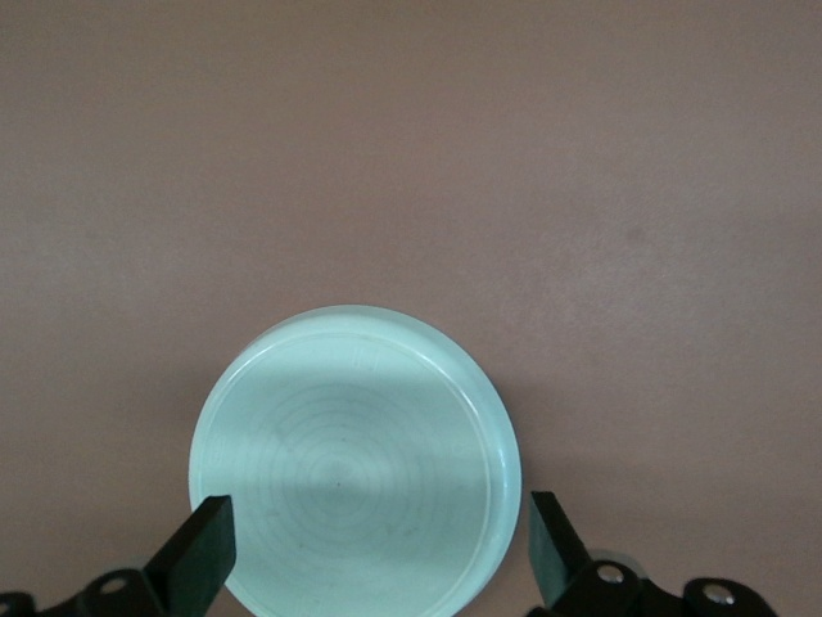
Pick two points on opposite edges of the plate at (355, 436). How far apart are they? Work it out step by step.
Real span ≈ 16.9 cm
Edge pixels: (190, 461), (518, 461)
Span in the image = 518 - 190 = 328 px
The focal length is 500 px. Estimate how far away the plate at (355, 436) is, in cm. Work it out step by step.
Depth = focal length · real span / span in the image = 500 · 16.9 / 328 = 25.8 cm
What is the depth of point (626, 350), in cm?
25.0
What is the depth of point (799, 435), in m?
0.237
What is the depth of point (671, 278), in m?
0.249
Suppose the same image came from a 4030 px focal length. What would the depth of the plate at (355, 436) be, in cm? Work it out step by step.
Depth = focal length · real span / span in the image = 4030 · 16.9 / 328 = 207.6 cm
